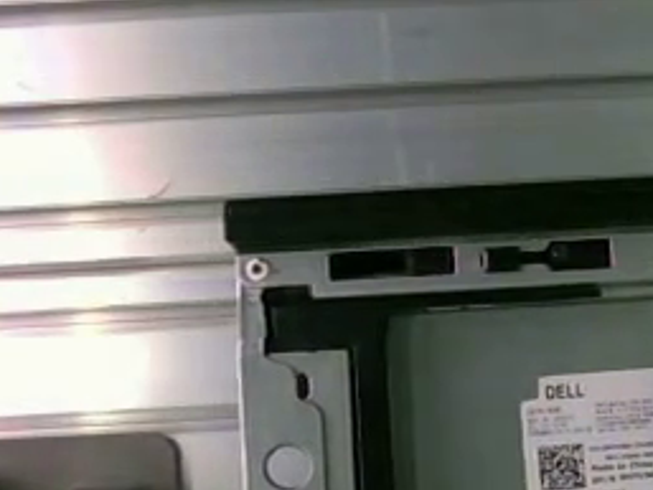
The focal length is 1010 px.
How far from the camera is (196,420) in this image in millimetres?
383

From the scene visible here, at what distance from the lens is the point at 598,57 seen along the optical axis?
15.35 inches

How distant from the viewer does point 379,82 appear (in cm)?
39.5

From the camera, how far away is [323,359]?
0.210m

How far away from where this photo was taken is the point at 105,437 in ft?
1.248

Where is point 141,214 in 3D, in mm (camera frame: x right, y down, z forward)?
(-70, -11, 396)

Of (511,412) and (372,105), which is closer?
(511,412)

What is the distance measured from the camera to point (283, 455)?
8.18 inches

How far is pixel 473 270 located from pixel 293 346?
0.041m

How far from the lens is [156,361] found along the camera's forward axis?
1.270 feet

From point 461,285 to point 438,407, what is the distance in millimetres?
28

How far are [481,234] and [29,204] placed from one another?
0.776 feet

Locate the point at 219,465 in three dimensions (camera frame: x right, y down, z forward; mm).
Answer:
(-40, 84, 379)

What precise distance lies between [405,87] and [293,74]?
0.043 metres

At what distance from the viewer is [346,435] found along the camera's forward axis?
20.8 cm

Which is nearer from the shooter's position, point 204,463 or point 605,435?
point 605,435

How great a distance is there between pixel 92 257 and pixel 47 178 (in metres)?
0.035

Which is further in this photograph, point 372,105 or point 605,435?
point 372,105

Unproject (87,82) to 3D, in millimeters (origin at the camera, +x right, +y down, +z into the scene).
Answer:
(-90, -61, 405)

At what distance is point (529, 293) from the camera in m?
0.215

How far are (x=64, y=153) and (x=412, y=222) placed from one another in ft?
0.729
